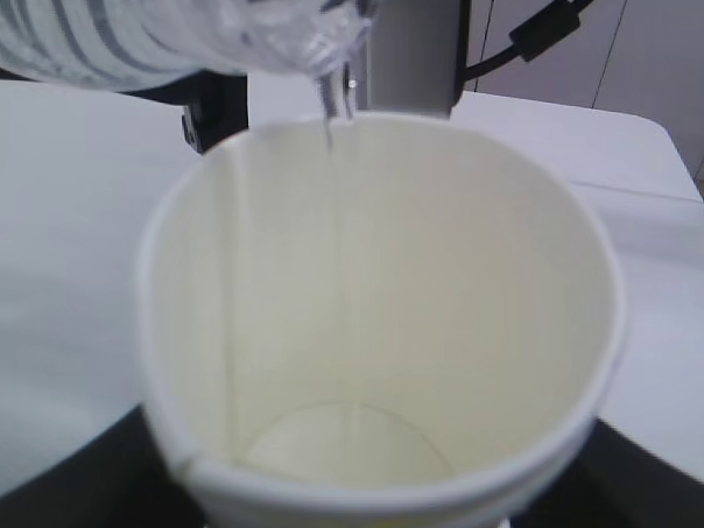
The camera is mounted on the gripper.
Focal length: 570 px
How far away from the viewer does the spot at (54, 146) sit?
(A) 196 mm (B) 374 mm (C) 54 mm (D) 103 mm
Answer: (B) 374 mm
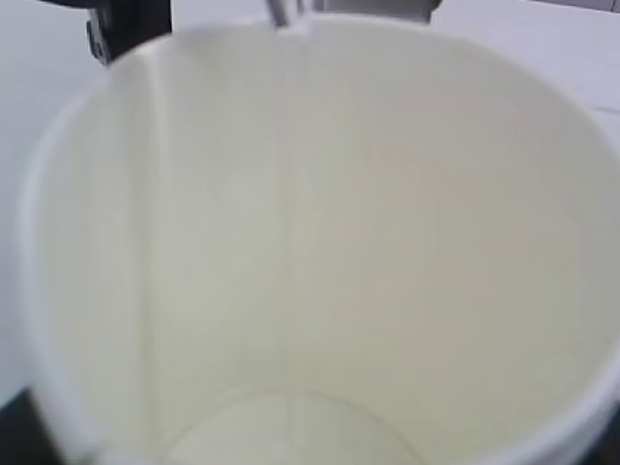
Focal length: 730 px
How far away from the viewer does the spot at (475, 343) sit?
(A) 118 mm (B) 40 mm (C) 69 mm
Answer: (A) 118 mm
